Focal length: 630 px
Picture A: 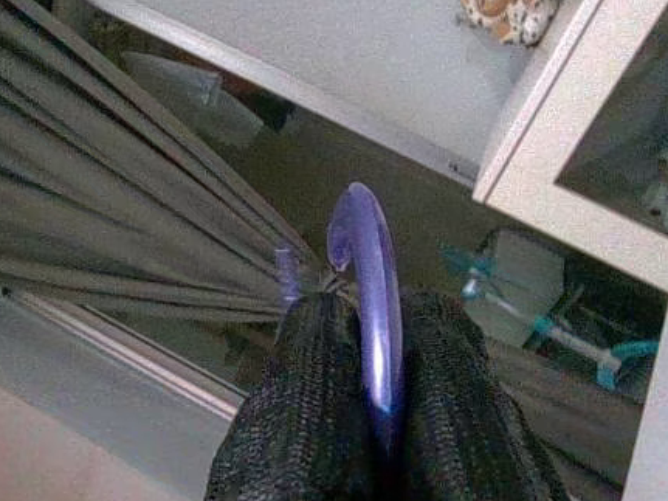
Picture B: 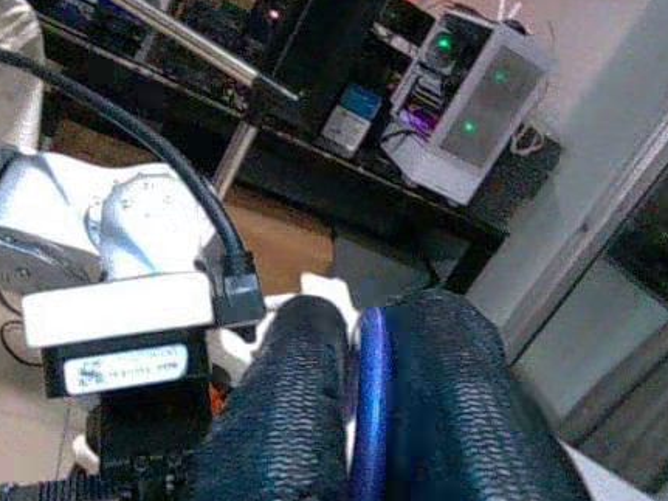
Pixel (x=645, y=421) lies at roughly 1334 mm from the camera.
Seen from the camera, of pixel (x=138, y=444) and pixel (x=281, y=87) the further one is pixel (x=281, y=87).
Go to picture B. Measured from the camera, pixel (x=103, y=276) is 249 mm away.
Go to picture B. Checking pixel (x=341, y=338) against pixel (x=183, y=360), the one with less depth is pixel (x=341, y=338).
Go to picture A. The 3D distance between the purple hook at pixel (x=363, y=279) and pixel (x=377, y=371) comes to 12 mm.
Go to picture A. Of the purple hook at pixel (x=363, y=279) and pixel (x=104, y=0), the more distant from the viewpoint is pixel (x=104, y=0).
